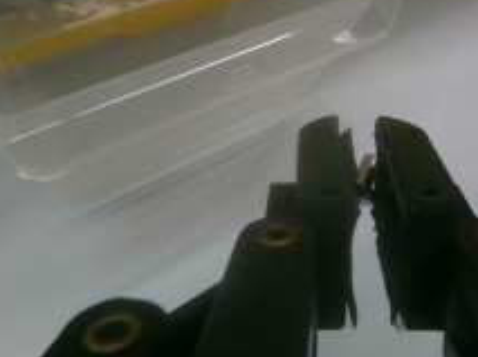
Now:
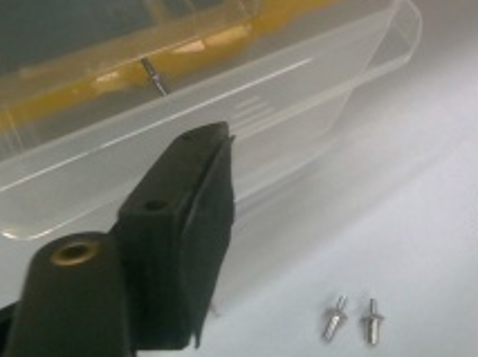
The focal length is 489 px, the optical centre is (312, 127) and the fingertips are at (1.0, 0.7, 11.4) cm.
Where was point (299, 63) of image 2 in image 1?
[285, 36]
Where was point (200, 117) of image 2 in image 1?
[199, 80]
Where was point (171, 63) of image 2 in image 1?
[156, 17]
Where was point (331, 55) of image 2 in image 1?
[316, 27]
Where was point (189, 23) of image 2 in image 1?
out of view
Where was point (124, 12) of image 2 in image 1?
out of view
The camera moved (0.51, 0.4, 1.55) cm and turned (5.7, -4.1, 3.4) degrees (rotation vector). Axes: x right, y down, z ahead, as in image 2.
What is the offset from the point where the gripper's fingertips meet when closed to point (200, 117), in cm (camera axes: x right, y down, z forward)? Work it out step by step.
Match in image 1: (199, 80)
Lens distortion: small
With the camera's turn undone = (199, 80) rotated by (-5.7, 4.1, -3.4) degrees = (235, 135)
Shift in x = 235 − 200 = 35 px
Pixels from centre = 235 − 312 = -77 px
Depth = (focal length × move right − pixels from centre × move ahead) ÷ shift = (489 × 0.51 − (-77) × 1.55) ÷ 35 = (249.39 − (-119.35)) ÷ 35 = 368.74 ÷ 35 = 10.5 cm
Right of the camera = (x − centre x) × depth ÷ focal length = (200 − 312) × 10.5 ÷ 489 = -2.4 cm
Down from the camera = (y − centre y) × depth ÷ focal length = (117 − 127) × 10.5 ÷ 489 = -0.2 cm
From the fingertips = (right, down, depth) − fingertips = (-2.4, -0.2, 10.5) − (1.0, 0.7, 11.4) = (-3.4, -0.9, -0.9) cm
Between the fingers? maybe
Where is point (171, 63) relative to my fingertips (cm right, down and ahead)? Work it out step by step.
Match in image 1: (156, 17)
Lens distortion: small
With the camera's turn undone = (156, 17) rotated by (-5.7, 4.1, -3.4) degrees = (191, 77)
Shift in x = 191 − 171 = 20 px
Pixels from centre = 191 − 312 = -121 px
Depth = (focal length × move right − pixels from centre × move ahead) ÷ shift = (489 × 0.51 − (-121) × 1.55) ÷ 20 = (249.39 − (-187.55)) ÷ 20 = 436.94 ÷ 20 = 21.8 cm
Right of the camera = (x − centre x) × depth ÷ focal length = (171 − 312) × 21.8 ÷ 489 = -6.3 cm
Down from the camera = (y − centre y) × depth ÷ focal length = (63 − 127) × 21.8 ÷ 489 = -2.9 cm
From the fingertips = (right, down, depth) − fingertips = (-6.3, -2.9, 21.8) − (1.0, 0.7, 11.4) = (-7.3, -3.6, 10.4) cm
Between the fingers? no
